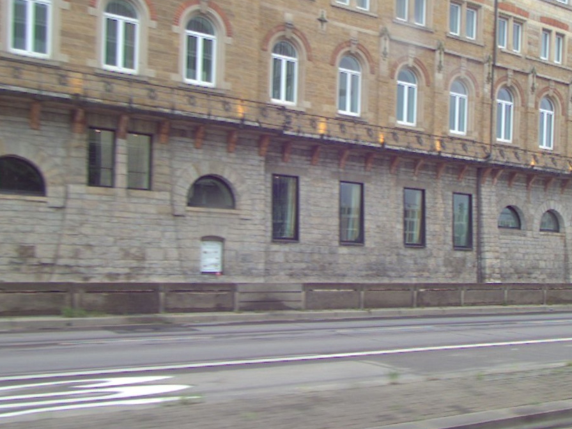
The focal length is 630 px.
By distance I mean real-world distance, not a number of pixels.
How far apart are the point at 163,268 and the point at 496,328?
1017cm

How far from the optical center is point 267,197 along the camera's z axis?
883 inches

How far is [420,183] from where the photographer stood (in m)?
26.0

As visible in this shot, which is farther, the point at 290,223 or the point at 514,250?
the point at 514,250

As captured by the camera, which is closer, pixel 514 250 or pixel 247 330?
pixel 247 330

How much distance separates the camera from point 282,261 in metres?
22.6

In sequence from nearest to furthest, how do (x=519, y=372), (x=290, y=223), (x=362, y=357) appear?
(x=519, y=372)
(x=362, y=357)
(x=290, y=223)

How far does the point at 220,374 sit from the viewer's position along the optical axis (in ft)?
27.4

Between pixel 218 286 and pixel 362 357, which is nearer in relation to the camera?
pixel 362 357

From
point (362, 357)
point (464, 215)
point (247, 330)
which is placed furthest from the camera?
point (464, 215)

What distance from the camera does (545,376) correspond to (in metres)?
7.15

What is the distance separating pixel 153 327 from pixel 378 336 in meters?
5.18

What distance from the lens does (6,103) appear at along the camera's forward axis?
59.5ft

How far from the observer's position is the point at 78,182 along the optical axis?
1873 cm

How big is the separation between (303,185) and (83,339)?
1283 centimetres

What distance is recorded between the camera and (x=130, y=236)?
19.3m

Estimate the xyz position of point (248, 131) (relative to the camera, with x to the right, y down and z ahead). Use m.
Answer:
(-1.24, -2.67, 21.64)

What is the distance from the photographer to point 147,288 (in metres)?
16.4

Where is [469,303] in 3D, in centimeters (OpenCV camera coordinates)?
(630, 294, 2124)

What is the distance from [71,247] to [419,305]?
1089 cm

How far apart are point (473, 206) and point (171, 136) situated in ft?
45.5

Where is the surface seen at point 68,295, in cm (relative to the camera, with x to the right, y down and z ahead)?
(-525, 189, 1534)

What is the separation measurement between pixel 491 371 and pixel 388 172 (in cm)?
1822
